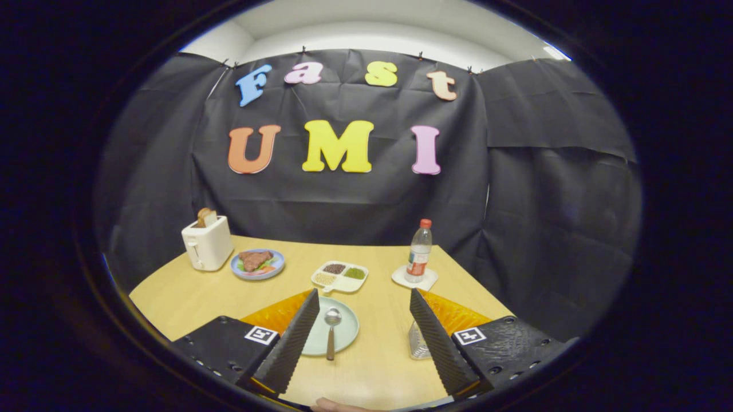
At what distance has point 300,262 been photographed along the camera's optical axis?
23.99 inches

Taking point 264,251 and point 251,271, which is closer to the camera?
point 251,271

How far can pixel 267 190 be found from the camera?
2.734 feet

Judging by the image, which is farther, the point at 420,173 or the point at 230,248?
the point at 420,173

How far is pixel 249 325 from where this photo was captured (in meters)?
0.061

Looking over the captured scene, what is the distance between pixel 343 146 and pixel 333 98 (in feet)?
1.079

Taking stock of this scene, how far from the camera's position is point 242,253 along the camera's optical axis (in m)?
0.510

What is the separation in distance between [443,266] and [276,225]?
32.20 inches

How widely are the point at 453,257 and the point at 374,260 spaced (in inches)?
24.37

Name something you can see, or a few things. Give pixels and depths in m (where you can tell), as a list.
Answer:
- pale wooden desk (389,366)
- white coaster (429,278): 0.537 m
- red cap (425,224): 0.502 m

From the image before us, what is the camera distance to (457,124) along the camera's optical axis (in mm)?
888

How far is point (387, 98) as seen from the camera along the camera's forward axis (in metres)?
0.847

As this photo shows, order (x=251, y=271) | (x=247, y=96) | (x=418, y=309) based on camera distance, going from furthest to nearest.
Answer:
(x=247, y=96) > (x=251, y=271) > (x=418, y=309)

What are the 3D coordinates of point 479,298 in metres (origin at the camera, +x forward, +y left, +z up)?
(0.400, -0.307, -0.290)

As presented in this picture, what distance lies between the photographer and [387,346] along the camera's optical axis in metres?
0.268

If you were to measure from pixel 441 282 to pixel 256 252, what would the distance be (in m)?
0.637

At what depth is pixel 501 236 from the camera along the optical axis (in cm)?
82.6

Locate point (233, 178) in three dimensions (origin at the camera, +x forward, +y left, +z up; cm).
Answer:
(76.0, 73.4, 19.3)
